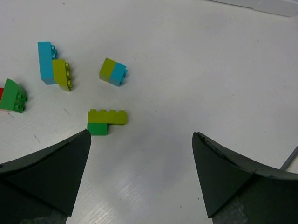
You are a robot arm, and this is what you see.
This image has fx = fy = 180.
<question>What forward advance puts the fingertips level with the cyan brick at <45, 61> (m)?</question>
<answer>0.165 m</answer>
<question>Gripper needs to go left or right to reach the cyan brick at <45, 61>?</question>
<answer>left</answer>
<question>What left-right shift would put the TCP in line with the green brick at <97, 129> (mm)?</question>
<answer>left 78 mm</answer>
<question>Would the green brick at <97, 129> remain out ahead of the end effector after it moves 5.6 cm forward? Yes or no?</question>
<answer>yes</answer>
